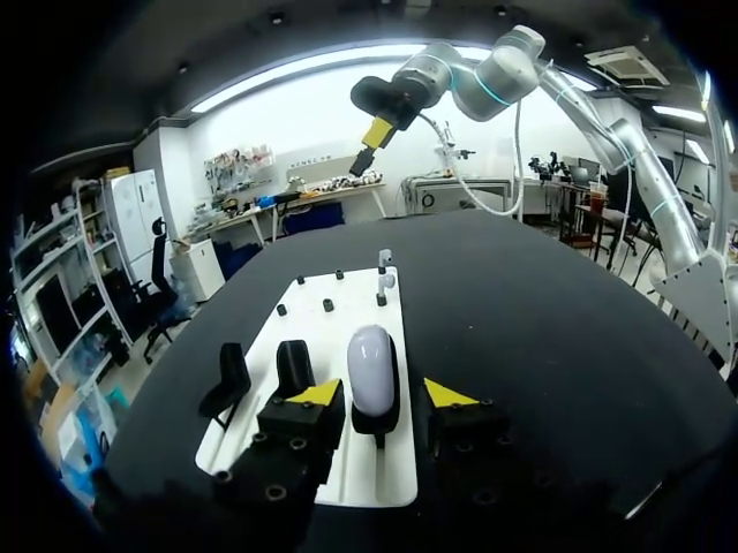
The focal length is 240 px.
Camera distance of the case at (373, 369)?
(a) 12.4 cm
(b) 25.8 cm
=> a
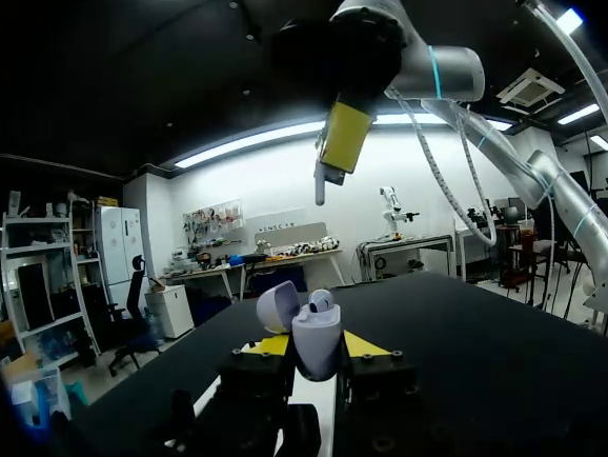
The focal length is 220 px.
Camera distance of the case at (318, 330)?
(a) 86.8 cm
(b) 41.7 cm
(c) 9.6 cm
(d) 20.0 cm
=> c
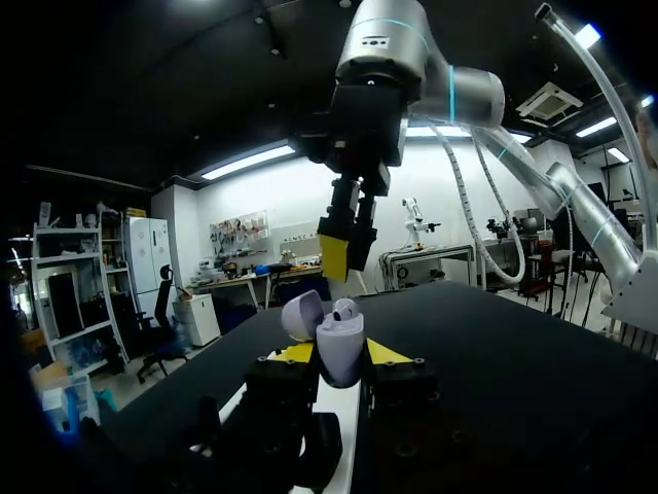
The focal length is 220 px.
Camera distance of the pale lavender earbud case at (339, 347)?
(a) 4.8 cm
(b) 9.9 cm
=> b
